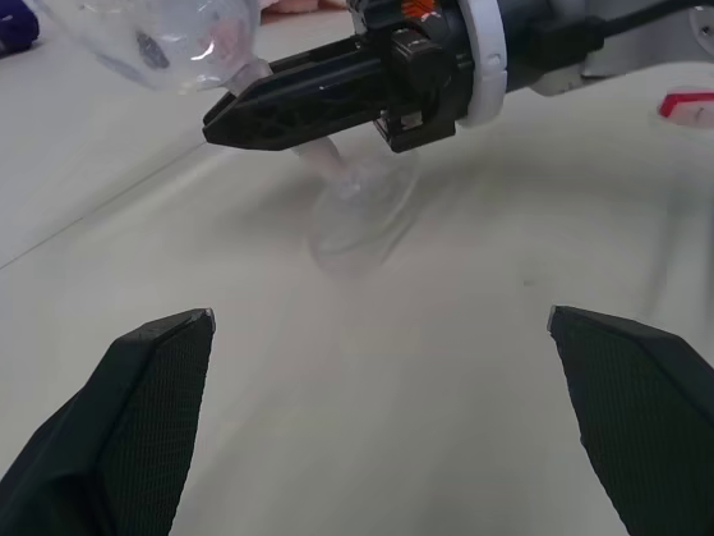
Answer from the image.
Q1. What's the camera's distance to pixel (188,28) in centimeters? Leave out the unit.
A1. 17.1

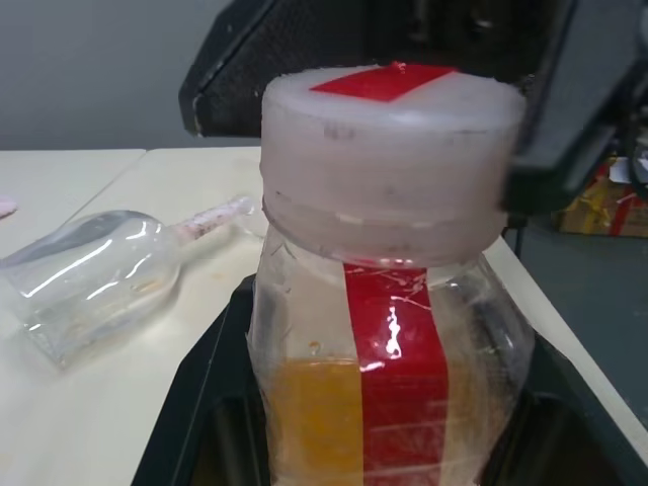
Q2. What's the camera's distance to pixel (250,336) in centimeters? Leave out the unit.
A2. 6.7

